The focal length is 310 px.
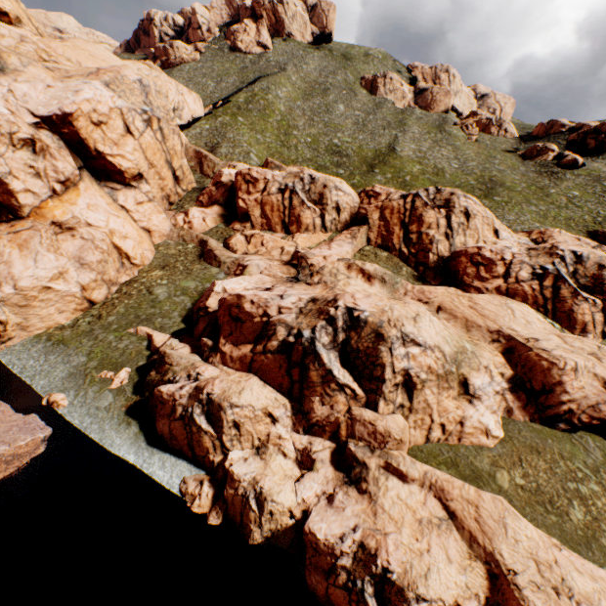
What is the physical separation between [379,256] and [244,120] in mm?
45841

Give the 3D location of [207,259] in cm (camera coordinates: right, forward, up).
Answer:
(-1085, 3549, 496)

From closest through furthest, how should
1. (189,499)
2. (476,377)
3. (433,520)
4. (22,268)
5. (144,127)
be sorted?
(433,520) → (189,499) → (476,377) → (22,268) → (144,127)

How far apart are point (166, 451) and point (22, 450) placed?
7788 millimetres

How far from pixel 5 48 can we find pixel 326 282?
43.8 m

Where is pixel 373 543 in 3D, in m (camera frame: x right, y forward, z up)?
(3.18, 14.10, -10.85)

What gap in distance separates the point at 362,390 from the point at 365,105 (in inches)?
3269

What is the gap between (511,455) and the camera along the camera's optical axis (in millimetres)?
19830

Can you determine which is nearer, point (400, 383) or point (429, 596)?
point (429, 596)

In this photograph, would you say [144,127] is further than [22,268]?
Yes

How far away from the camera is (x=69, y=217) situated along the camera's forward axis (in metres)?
30.3

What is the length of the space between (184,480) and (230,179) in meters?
40.3

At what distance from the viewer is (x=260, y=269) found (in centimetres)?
3318

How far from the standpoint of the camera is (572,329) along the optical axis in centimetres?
2877

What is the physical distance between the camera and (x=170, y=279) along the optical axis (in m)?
32.8

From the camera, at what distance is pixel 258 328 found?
73.3ft

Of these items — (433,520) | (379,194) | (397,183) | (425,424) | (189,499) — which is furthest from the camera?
(397,183)

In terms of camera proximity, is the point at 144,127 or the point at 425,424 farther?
the point at 144,127

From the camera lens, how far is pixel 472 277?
3242 cm

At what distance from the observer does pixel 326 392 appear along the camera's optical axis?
63.1ft

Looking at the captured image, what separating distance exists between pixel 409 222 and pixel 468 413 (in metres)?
24.9

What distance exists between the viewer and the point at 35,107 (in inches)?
1241

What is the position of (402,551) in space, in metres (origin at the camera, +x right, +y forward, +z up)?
(4.36, 13.81, -10.96)
